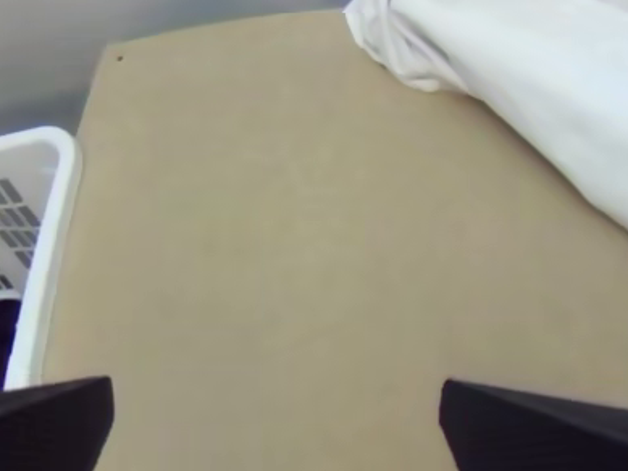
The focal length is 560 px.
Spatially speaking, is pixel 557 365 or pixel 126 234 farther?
pixel 126 234

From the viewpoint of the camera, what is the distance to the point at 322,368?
329mm

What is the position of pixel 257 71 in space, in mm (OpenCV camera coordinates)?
(-48, -145, 475)

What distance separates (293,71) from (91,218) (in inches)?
8.28

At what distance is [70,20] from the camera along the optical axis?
0.64 m

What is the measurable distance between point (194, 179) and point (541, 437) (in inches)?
14.76

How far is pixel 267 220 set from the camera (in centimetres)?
39.0

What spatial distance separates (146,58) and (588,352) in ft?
1.51

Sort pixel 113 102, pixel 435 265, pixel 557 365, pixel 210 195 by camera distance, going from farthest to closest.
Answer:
pixel 113 102, pixel 210 195, pixel 435 265, pixel 557 365

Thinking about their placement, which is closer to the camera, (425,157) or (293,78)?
(425,157)

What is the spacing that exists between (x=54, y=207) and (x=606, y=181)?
1.346ft

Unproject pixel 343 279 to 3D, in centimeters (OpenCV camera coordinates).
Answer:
(1.9, 2.9, 35.8)

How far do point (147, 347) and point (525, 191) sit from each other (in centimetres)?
28.1

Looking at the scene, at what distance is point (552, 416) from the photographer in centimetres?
7.2

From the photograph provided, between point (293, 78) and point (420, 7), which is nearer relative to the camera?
point (420, 7)

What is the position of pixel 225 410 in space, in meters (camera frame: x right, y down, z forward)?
(-0.053, 0.106, 0.322)

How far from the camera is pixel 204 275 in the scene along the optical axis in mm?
374

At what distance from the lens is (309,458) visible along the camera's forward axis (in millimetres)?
301

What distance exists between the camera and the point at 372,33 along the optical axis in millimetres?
457

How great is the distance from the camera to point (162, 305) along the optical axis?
1.200ft

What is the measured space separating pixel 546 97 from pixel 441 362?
0.615ft

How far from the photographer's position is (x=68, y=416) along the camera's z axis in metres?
0.08

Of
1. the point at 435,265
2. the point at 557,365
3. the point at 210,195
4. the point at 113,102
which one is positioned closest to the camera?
the point at 557,365
